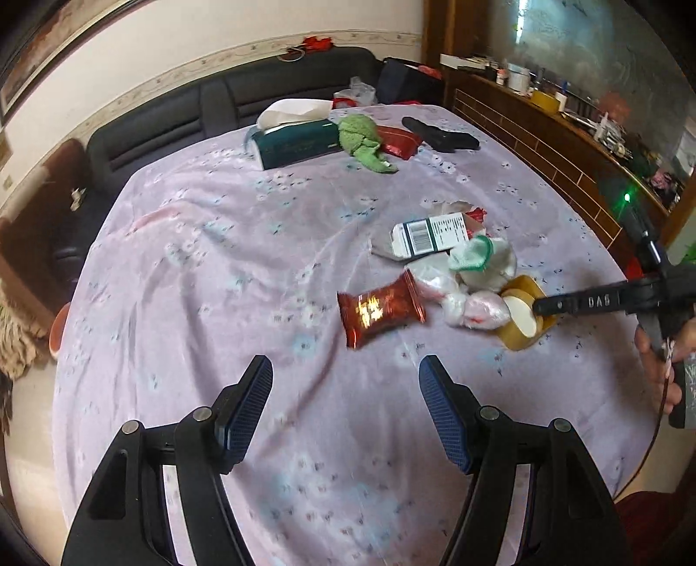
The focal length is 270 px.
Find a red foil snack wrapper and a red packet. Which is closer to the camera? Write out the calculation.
Red foil snack wrapper: pixel (380, 311), depth: about 21.8 cm
Red packet: pixel (397, 140), depth: about 42.4 cm
Comparison: 21.8 < 42.4
Closer to the camera: red foil snack wrapper
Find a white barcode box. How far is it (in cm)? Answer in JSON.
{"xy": [430, 237], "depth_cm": 25.6}
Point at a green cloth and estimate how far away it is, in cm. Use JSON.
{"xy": [363, 139], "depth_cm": 39.0}
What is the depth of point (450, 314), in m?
0.22
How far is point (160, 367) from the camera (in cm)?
21.4
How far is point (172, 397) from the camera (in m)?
0.20
